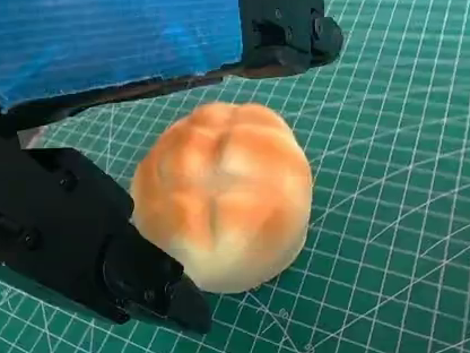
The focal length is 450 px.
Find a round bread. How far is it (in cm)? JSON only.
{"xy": [223, 195], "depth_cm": 15.1}
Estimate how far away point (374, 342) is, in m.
0.153
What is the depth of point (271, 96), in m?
0.235
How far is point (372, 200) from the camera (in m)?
0.186
